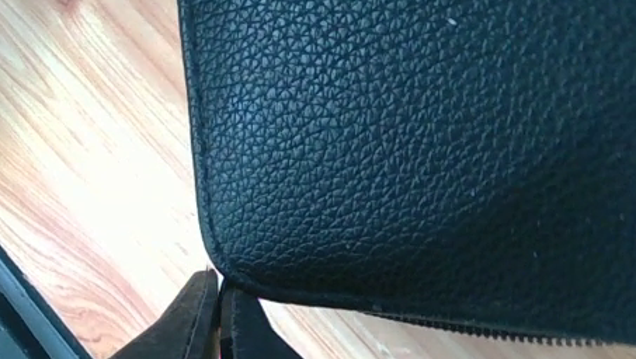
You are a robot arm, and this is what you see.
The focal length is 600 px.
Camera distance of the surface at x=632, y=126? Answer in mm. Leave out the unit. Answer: 110
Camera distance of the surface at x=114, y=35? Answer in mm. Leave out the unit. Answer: 182
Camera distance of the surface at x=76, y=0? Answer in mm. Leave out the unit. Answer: 186
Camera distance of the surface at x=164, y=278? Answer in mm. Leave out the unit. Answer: 197
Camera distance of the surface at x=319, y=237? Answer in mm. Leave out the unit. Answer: 127
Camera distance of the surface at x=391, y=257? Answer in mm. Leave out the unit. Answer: 122
